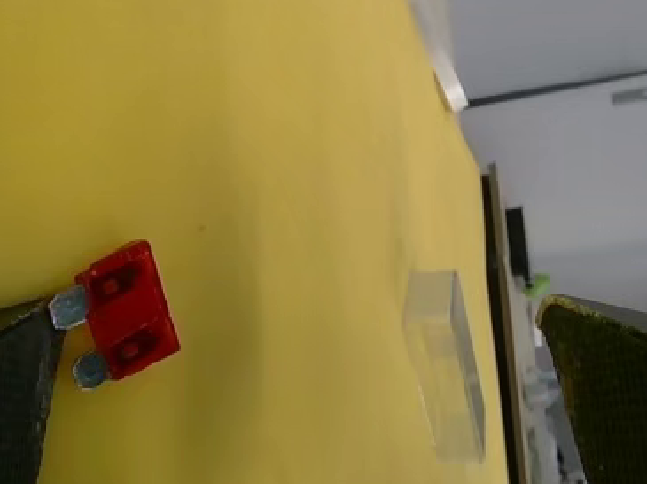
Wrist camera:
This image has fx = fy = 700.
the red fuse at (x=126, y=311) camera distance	3.9 inches
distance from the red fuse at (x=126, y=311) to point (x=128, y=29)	2.5 inches
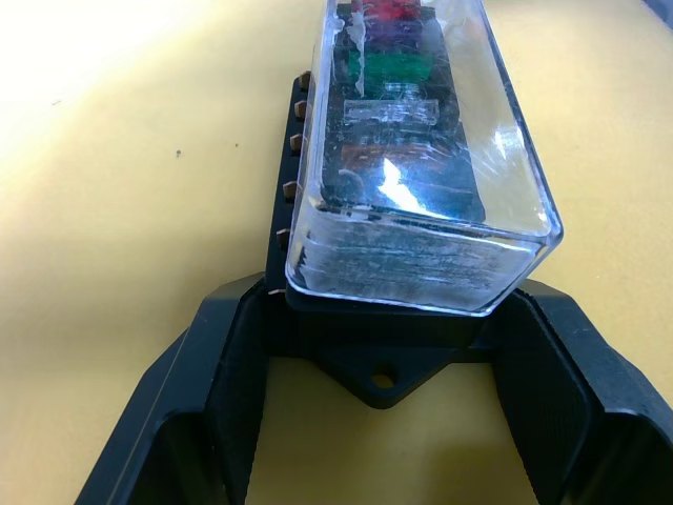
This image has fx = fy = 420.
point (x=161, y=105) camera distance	5.7 inches
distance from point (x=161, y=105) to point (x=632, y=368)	6.0 inches
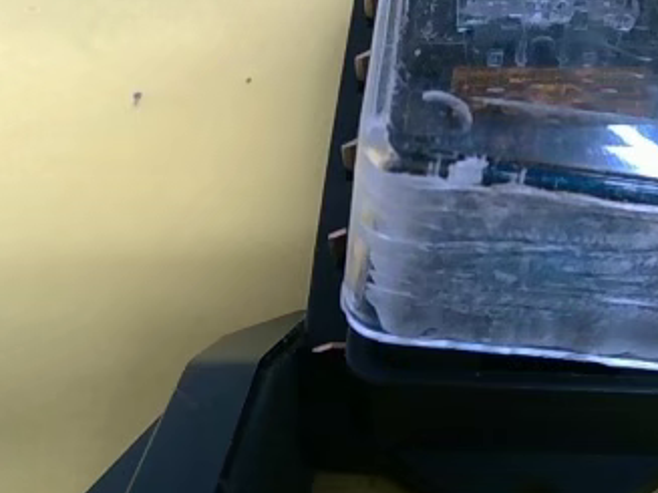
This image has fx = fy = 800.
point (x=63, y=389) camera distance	4.1 inches
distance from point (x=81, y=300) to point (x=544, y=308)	2.8 inches
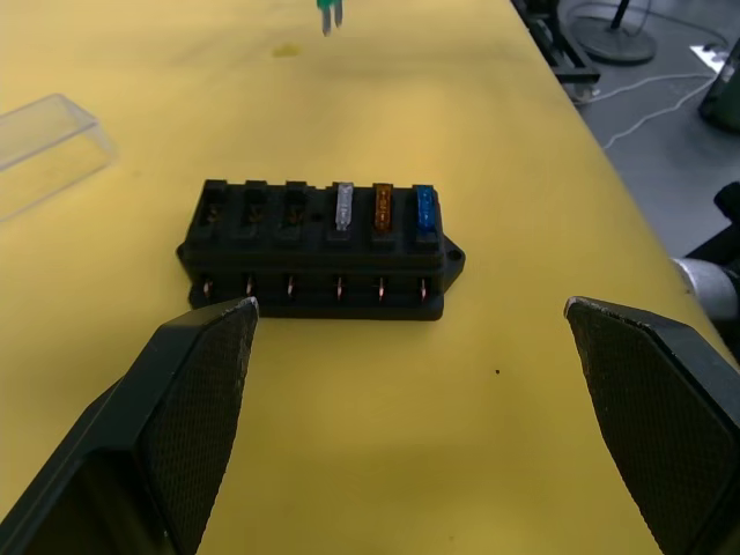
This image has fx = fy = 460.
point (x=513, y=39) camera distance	12.6 inches
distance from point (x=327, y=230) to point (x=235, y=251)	1.2 inches
